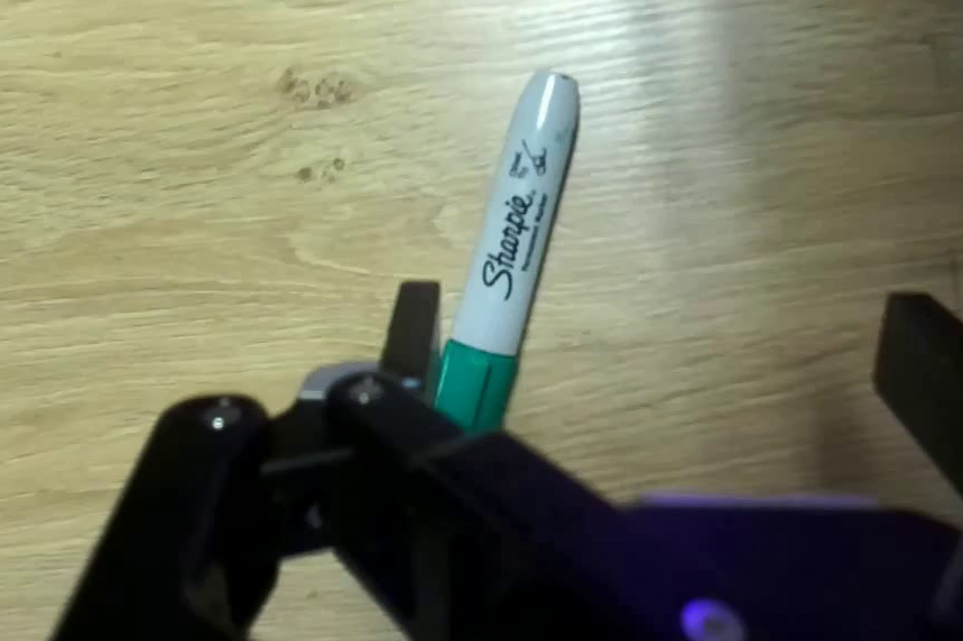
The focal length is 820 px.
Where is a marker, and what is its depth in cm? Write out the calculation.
Position in the image: (480, 351)
Edges: (478, 242), (542, 260)
Span in pixels = sqrt((542 - 478)**2 + (260 - 242)**2) = 66 px
True span ~ 2.0 cm
Depth = focal length * true span / span in pixels = 820 * 2.0 / 66 = 24.8 cm
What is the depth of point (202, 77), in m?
0.273
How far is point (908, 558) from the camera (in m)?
0.088
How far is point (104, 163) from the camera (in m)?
0.279
